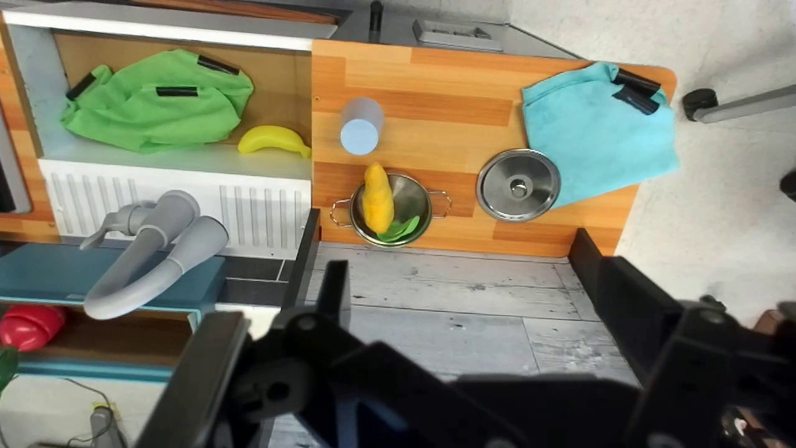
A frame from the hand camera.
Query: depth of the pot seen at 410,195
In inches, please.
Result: Around 21.6 in.
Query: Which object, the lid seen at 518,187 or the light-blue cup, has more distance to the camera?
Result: The lid.
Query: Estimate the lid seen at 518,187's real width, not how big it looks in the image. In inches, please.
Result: Around 3.8 in.
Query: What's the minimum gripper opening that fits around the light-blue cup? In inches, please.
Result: Around 1.5 in.
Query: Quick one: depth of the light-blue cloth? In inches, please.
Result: Around 20.0 in.
